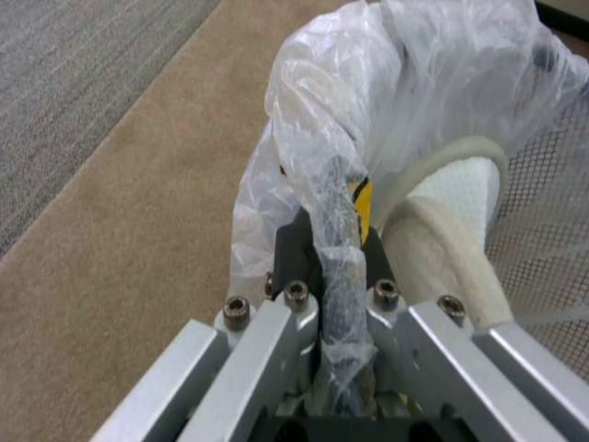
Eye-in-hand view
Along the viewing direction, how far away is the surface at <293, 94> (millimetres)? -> 108 mm
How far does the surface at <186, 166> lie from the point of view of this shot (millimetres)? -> 502 mm
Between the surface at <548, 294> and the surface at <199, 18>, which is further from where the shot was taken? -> The surface at <199, 18>
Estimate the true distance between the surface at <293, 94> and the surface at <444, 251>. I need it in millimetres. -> 89 mm
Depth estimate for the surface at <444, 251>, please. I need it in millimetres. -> 139 mm
